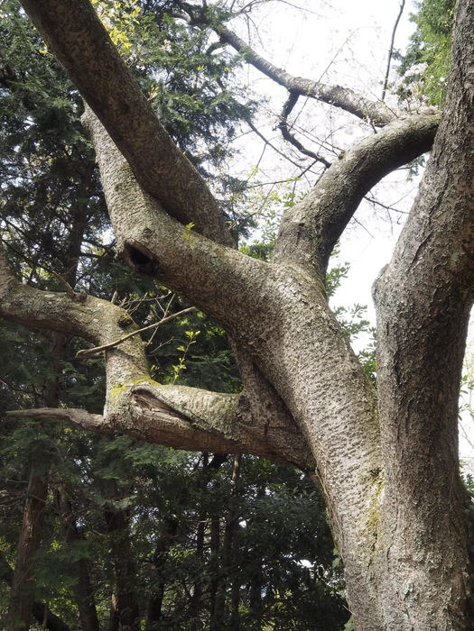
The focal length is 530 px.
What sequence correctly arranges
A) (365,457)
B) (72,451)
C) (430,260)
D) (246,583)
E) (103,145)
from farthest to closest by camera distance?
(72,451) > (246,583) > (103,145) > (365,457) > (430,260)

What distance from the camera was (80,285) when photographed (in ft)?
23.6

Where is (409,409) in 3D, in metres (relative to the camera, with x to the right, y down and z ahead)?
(0.58, 0.32, 1.78)

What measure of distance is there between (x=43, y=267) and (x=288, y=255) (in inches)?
168

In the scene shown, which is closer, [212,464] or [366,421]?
[366,421]

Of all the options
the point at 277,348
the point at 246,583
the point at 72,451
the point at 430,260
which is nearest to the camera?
the point at 430,260

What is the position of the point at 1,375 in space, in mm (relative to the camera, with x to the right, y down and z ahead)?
(-2719, 693, 6062)

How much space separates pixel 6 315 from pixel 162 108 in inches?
155

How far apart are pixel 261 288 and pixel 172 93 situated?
208 inches

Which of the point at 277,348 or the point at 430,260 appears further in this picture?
the point at 277,348

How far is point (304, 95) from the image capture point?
6262 millimetres

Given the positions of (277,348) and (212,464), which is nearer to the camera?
(277,348)

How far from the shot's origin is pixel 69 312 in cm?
345

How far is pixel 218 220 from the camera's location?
298 centimetres

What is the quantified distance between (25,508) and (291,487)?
3084 millimetres

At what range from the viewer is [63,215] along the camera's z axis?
717 centimetres

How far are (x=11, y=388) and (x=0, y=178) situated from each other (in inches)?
108

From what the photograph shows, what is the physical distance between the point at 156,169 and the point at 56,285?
401 cm

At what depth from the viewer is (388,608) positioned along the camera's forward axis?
5.78 feet

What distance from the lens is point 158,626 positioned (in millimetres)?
5488

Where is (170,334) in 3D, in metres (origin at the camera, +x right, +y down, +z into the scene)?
(-0.79, 0.23, 6.23)

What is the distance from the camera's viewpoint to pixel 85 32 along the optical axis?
2.27m

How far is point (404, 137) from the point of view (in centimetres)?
317
